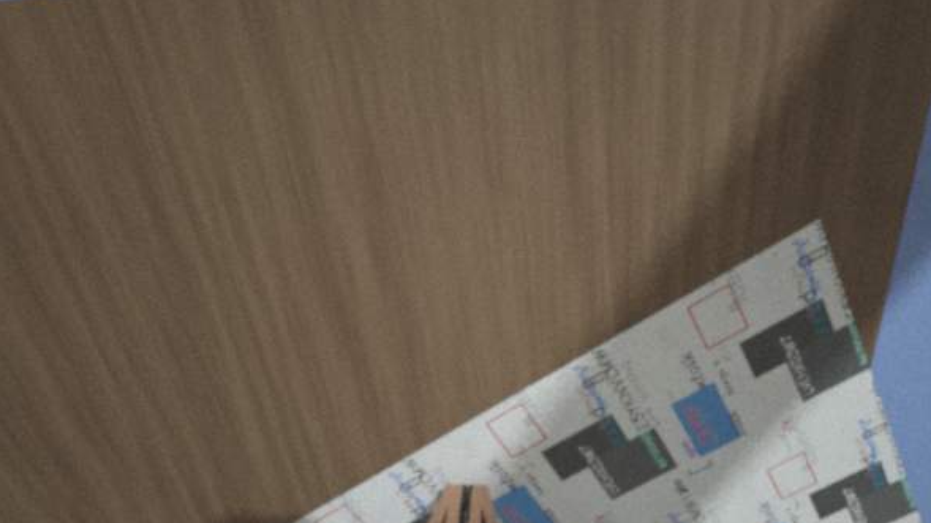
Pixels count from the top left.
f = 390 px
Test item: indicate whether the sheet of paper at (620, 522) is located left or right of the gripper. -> right
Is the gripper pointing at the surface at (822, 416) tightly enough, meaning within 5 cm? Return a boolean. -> false
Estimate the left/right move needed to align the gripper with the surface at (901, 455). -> right: 14.3 cm
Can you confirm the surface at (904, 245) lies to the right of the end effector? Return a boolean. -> true
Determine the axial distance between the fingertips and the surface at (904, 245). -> 0.7 cm
